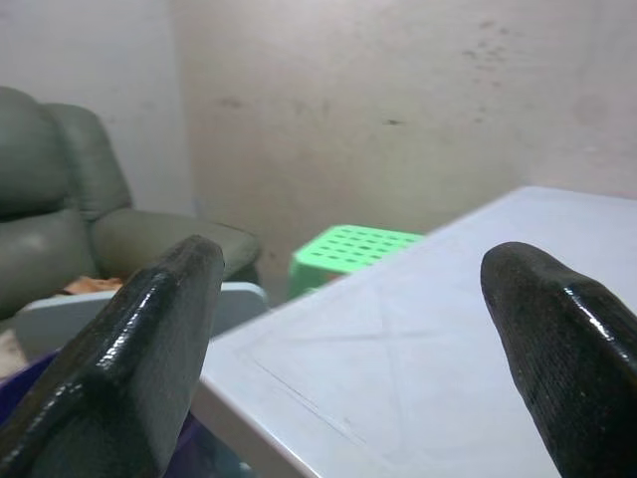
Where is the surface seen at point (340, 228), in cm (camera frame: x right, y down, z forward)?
(6.2, -1.3, 99.6)

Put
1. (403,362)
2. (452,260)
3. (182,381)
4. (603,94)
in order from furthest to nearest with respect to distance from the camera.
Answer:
(603,94) → (452,260) → (403,362) → (182,381)

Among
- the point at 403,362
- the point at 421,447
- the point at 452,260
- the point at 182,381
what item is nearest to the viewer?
the point at 182,381

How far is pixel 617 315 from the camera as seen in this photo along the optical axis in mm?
64

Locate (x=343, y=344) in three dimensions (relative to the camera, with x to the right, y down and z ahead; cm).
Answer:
(2.1, 8.1, 29.5)

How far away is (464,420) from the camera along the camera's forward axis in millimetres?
225

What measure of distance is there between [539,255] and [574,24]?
91.9 centimetres

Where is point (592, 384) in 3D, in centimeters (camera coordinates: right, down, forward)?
(4.4, 2.4, 6.3)

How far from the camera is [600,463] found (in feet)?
0.204

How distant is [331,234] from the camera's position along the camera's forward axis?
96.5 centimetres

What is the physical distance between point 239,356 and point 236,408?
4.9 cm

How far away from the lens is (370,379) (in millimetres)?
257

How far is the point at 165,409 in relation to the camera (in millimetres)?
69

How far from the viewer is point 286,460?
0.200 meters

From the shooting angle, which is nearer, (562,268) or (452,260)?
(562,268)

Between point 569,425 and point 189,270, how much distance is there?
73 millimetres

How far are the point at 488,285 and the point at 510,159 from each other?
0.848 meters

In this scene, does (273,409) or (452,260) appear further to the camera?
(452,260)

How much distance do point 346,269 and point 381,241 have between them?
0.151 meters

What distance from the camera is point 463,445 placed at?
209mm

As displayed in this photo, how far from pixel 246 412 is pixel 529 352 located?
0.189 metres

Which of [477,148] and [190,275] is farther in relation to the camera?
[477,148]

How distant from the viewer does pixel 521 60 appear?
805mm
